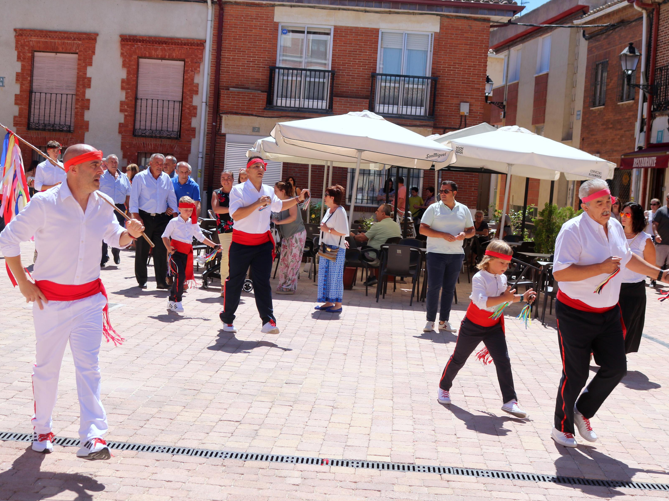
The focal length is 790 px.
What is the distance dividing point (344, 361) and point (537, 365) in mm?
1974

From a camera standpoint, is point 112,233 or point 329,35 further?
point 329,35

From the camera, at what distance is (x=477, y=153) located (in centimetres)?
1107

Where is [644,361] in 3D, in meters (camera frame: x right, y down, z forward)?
(3.34, 1.20, 8.41)

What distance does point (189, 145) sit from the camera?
74.8 feet

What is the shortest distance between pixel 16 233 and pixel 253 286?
4.05 metres

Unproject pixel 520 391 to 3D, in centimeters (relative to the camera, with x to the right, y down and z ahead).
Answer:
(160, 121, 669)

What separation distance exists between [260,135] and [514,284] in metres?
15.0

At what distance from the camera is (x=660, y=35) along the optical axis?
21416mm

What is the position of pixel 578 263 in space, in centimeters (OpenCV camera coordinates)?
(155, 8, 496)

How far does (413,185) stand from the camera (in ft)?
75.1

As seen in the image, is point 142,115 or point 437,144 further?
point 142,115

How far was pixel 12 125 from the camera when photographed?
76.5 feet

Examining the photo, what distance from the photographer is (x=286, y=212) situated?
11.2 m

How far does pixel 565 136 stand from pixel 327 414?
80.4 ft

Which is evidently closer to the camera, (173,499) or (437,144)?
(173,499)

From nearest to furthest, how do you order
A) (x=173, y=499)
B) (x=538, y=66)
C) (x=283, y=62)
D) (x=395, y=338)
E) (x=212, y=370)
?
(x=173, y=499), (x=212, y=370), (x=395, y=338), (x=283, y=62), (x=538, y=66)

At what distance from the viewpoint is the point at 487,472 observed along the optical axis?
4.64 metres

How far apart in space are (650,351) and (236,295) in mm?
4788

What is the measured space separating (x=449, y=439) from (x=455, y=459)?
0.39 metres

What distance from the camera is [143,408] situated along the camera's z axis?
5.46 metres

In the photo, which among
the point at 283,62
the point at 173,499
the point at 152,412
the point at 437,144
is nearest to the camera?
the point at 173,499

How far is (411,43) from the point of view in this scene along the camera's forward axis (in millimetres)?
22339
